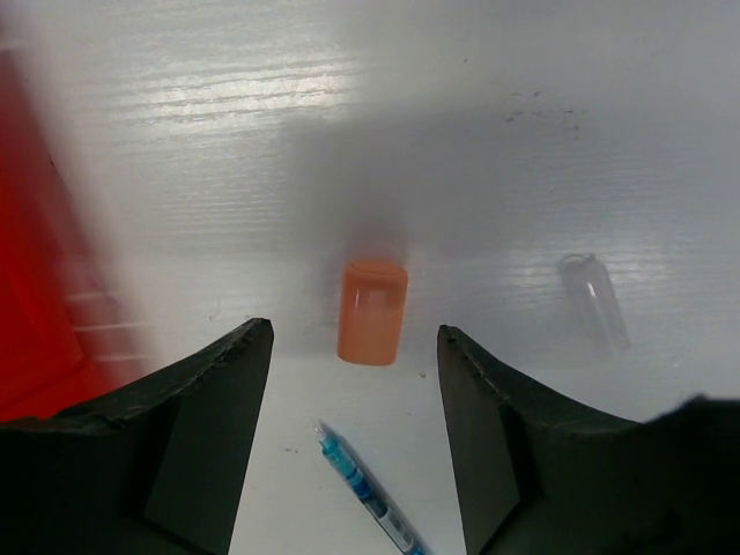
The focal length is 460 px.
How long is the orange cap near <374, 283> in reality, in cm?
It's about 4.0 cm long.
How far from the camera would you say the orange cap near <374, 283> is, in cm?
Around 16.0 cm.
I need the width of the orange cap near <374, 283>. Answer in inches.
0.9 in
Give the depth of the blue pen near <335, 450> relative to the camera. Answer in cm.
Looks like 21.3 cm.
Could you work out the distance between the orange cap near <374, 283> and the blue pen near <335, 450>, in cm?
I get 9.6 cm.
